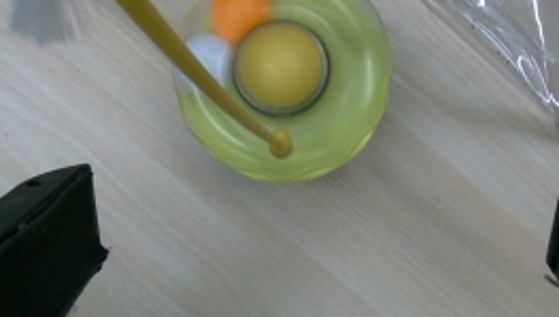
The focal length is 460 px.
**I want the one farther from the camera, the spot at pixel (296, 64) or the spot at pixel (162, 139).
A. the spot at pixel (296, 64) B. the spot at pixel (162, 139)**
B

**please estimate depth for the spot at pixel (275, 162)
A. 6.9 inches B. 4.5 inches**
A

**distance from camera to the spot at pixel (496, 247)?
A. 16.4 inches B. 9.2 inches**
B

